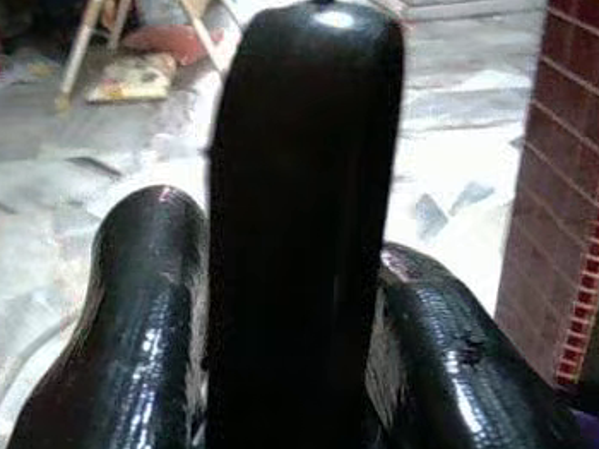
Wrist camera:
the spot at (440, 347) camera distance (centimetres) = 7.0
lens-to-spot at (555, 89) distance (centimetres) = 72.8
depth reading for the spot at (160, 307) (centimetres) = 6.7
